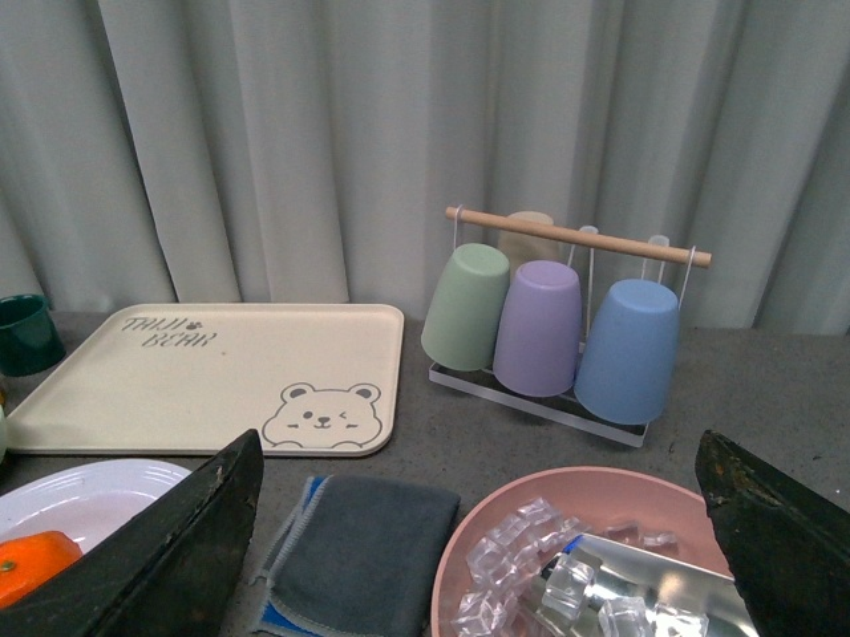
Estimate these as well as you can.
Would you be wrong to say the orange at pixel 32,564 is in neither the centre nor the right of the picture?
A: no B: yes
A: no
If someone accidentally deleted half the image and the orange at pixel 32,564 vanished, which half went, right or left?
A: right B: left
B: left
